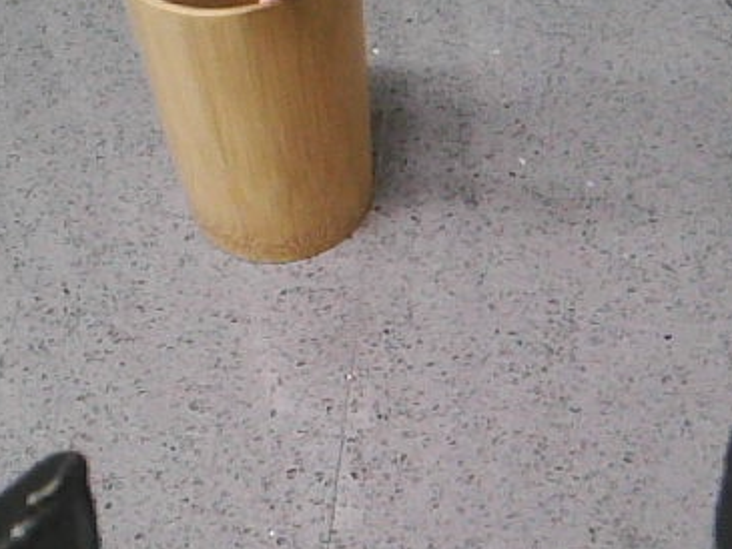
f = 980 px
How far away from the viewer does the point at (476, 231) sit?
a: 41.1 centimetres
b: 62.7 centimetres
a
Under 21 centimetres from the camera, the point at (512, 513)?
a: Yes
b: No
b
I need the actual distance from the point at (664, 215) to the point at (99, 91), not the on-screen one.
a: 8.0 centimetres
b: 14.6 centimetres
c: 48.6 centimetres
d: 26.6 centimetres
d
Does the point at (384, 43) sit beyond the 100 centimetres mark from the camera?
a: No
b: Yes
a
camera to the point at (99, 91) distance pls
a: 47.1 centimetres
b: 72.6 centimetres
a
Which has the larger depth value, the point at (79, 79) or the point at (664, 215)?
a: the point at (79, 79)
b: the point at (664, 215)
a
